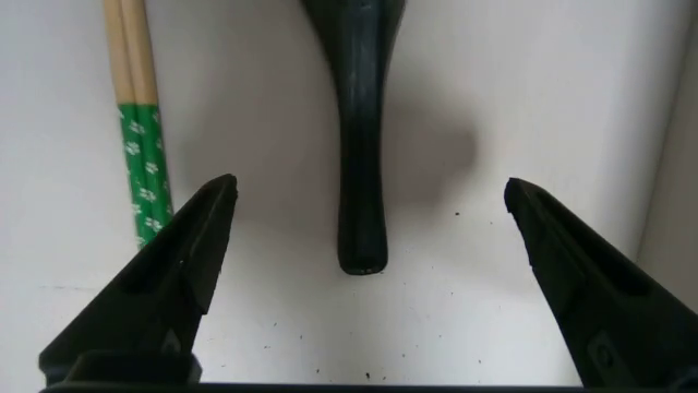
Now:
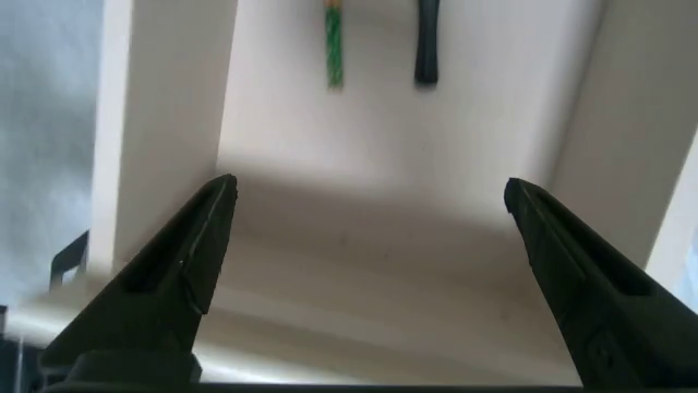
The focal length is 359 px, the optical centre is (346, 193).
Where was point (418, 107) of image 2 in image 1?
[345, 304]
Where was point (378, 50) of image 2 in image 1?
[252, 200]
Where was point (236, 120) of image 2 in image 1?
out of view
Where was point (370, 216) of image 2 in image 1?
out of view
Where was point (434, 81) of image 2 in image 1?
[374, 259]
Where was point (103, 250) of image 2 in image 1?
out of view
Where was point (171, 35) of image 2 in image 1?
out of view
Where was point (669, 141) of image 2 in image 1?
out of view
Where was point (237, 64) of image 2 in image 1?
out of view
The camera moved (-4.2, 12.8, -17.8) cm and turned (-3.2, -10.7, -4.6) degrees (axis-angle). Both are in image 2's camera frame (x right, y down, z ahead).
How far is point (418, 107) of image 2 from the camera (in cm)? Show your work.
Same point in image 1: (345, 304)
Lens distortion: small
With the camera's turn undone = (345, 304) rotated by (3.2, 10.7, 4.6) degrees = (404, 286)
Parallax in y = 286 - 107 = 179 px
Pixels from centre = 286 - 193 = 93 px
Depth = (focal length × move down - pixels from centre × move ahead) / parallax = (359 × 12.8 - 93 × (-17.8)) / 179 = (4595.2 - (-1655.4)) / 179 = 6250.6 / 179 = 34.9 cm
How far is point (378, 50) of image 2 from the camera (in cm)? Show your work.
Same point in image 1: (252, 200)
Lens distortion: small
With the camera's turn undone = (252, 200) rotated by (3.2, 10.7, 4.6) degrees = (322, 175)
Parallax in y = 175 - 50 = 125 px
Pixels from centre = 175 - 193 = -18 px
Depth = (focal length × move down - pixels from centre × move ahead) / parallax = (359 × 12.8 - (-18) × (-17.8)) / 125 = (4595.2 - 320.4) / 125 = 4274.8 / 125 = 34.2 cm
